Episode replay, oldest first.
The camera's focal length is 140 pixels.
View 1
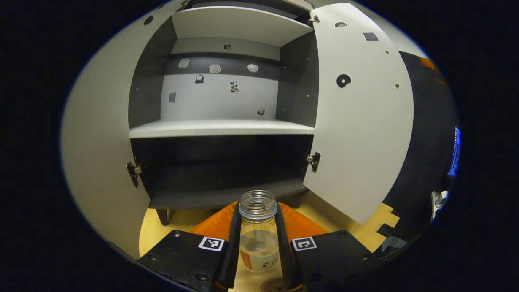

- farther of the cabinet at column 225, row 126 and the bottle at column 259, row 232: the cabinet
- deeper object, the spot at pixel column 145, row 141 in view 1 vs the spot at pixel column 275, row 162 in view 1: the spot at pixel column 275, row 162 in view 1
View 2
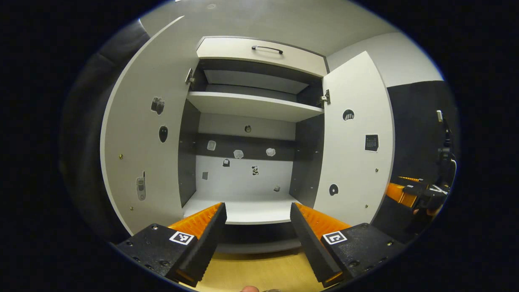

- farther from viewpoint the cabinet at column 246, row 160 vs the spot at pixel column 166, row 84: the cabinet at column 246, row 160
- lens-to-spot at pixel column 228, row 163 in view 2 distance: 62 cm
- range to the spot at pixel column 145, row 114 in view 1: 27 cm
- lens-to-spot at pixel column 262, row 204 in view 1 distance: 12 cm
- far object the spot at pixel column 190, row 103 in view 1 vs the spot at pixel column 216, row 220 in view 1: the spot at pixel column 190, row 103 in view 1
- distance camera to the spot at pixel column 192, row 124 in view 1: 31 cm
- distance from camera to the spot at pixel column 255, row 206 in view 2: 51 cm
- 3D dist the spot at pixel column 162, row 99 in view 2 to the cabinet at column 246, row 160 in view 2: 49 cm
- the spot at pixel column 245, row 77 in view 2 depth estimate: 51 cm
